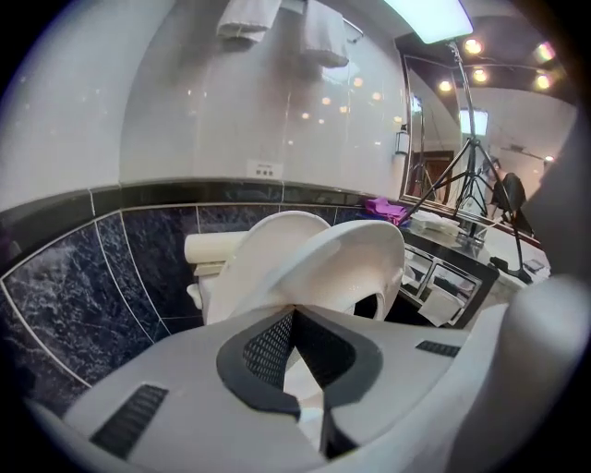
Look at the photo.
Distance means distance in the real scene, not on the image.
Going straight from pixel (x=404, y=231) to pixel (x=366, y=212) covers 7.8 inches.
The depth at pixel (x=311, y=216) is 10.0 inches.
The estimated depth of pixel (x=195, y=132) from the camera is 10.0 inches.
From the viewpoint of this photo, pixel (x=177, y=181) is 10.9 inches away.
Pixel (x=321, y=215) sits 19.4 inches from the camera.
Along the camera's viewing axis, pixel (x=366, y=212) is 21.9 inches out.
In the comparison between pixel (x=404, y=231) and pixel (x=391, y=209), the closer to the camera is pixel (x=404, y=231).
